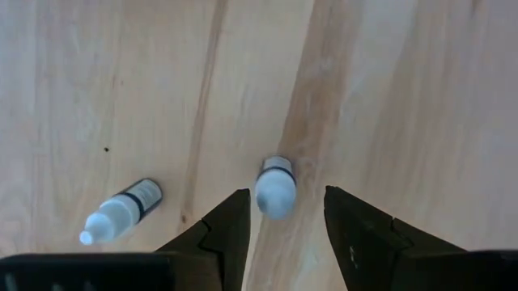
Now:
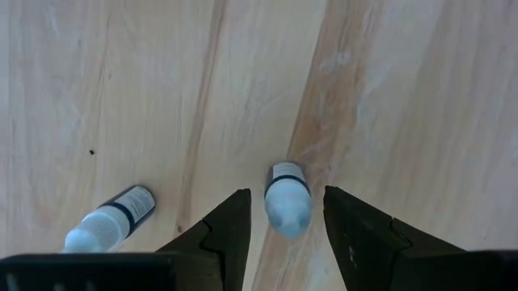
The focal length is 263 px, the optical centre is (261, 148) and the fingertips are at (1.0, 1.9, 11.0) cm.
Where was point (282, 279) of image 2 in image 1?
[277, 265]
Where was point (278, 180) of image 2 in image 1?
[267, 170]
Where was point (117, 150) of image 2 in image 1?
[128, 148]
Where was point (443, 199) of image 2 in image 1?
[420, 190]
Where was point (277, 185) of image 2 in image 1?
[267, 175]
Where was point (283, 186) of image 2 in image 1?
[272, 176]
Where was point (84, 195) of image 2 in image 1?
[99, 188]
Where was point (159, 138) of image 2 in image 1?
[165, 136]
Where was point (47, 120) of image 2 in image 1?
[67, 122]
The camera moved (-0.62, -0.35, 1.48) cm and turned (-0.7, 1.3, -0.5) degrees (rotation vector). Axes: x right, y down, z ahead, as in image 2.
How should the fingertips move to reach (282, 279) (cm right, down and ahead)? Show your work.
In image 1: (277, 265)
Lens distortion: small
Corrected for the turn = (277, 265) rotated by (0.7, -1.3, 0.5) degrees = (270, 261)
Parallax in y = 261 - 279 = -18 px
Pixels from centre = 261 - 148 = 113 px
Depth = (focal length * move down - pixels from centre * move ahead) / parallax = (263 * (-0.35) - 113 * 1.48) / (-18) = (-92.05 - 167.24) / (-18) = -259.29 / (-18) = 14.4 cm
Right of the camera = (x - centre x) * depth / focal length = (282 - 261) * 14.4 / 263 = 1.1 cm
Down from the camera = (y - centre y) * depth / focal length = (279 - 148) * 14.4 / 263 = 7.2 cm
Offset = (right, down, depth) - fingertips = (1.1, 7.2, 14.4) - (1.0, 1.9, 11.0) = (0.1, 5.3, 3.4) cm
Is that point where the fingertips would close? no
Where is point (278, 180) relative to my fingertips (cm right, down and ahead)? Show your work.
In image 1: (267, 170)
Lens distortion: small
Corrected for the turn = (267, 170) rotated by (0.7, -1.3, 0.5) degrees = (261, 167)
Parallax in x = 261 - 278 = -17 px
Pixels from centre = 261 - 261 = 0 px
Depth = (focal length * move right - pixels from centre * move ahead) / parallax = (263 * (-0.62) - 0 * 1.48) / (-17) = (-163.06 - 0) / (-17) = -163.06 / (-17) = 9.6 cm
Right of the camera = (x - centre x) * depth / focal length = (278 - 261) * 9.6 / 263 = 0.6 cm
Down from the camera = (y - centre y) * depth / focal length = (180 - 148) * 9.6 / 263 = 1.2 cm
Offset = (right, down, depth) - fingertips = (0.6, 1.2, 9.6) - (1.0, 1.9, 11.0) = (-0.4, -0.7, -1.4) cm
Is that point where the fingertips would close? maybe
